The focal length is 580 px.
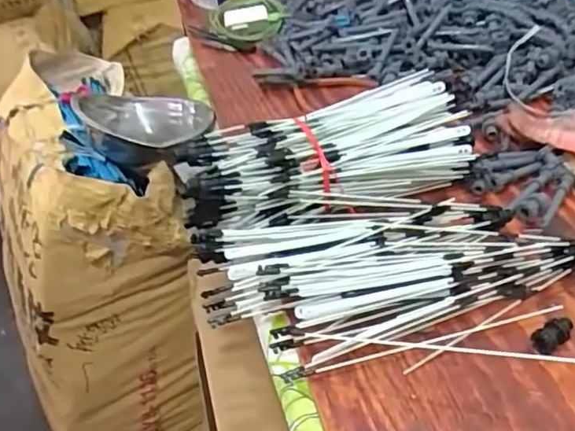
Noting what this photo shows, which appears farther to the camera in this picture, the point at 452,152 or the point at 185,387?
the point at 185,387

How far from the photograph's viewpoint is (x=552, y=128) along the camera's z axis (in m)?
0.70

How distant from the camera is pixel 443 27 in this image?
3.111 feet

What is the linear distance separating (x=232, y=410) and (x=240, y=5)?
0.82 meters

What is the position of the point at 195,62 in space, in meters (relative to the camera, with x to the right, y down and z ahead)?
(-0.158, -0.262, 1.082)

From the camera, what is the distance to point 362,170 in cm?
61.7

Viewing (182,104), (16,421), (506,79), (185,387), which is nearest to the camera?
(506,79)

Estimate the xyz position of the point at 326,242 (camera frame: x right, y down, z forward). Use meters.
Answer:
(0.039, 0.028, 0.568)

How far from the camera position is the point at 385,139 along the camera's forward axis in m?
0.63

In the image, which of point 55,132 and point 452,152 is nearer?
point 452,152

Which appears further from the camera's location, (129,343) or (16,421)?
(16,421)

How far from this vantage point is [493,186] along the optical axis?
684 millimetres

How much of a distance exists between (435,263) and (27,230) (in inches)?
23.17

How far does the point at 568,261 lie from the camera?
1.787ft

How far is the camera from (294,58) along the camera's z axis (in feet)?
3.25

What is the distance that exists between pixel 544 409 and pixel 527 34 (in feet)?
2.04

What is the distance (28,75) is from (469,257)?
0.83 metres

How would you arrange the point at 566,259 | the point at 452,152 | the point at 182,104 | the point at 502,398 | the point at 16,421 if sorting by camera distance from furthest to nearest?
the point at 16,421 > the point at 182,104 > the point at 452,152 > the point at 566,259 > the point at 502,398

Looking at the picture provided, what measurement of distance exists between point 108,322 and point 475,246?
0.60 m

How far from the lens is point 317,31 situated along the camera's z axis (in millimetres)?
1013

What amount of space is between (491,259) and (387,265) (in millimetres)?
99

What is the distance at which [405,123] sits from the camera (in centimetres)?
64.6

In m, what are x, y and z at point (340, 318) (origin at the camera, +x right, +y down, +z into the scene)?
(0.049, 0.094, 0.518)
